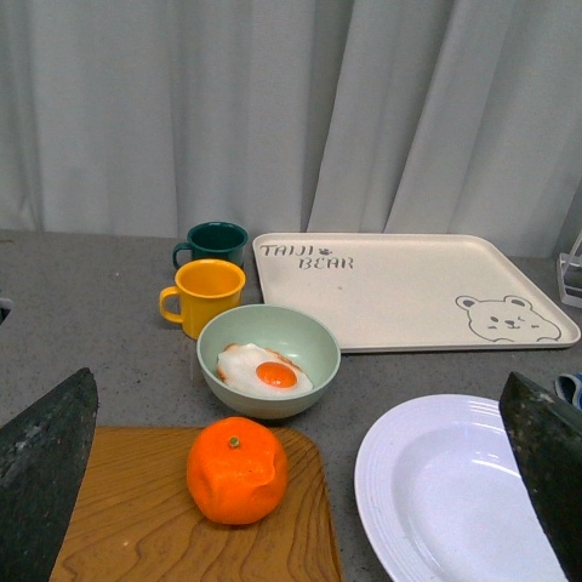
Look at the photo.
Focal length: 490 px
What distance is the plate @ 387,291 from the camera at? The range from the camera to the plate @ 387,291 is 25.6 in.
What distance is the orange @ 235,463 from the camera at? The range from the camera to the orange @ 235,463 is 13.0 in.
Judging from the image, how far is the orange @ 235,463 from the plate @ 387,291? The distance from the orange @ 235,463 to the plate @ 387,291 is 15.4 in.
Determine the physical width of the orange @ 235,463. Width-wise, the orange @ 235,463 comes in at 2.8 in.
